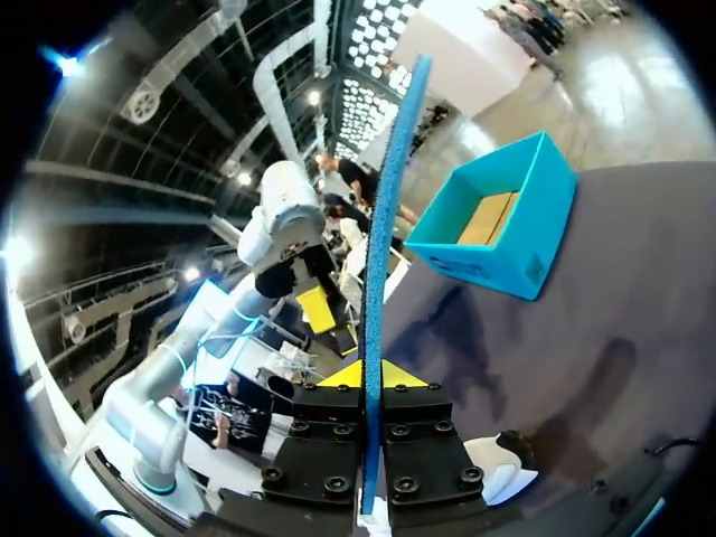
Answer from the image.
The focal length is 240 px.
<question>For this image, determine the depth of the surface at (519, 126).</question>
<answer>2430 mm.</answer>
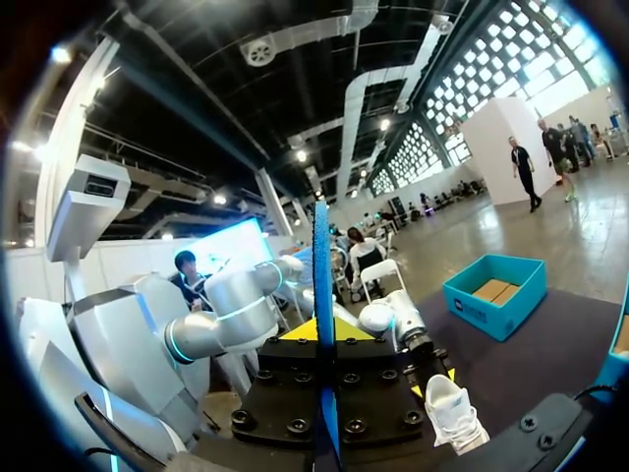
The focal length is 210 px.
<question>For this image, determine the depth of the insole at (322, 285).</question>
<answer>88 mm.</answer>
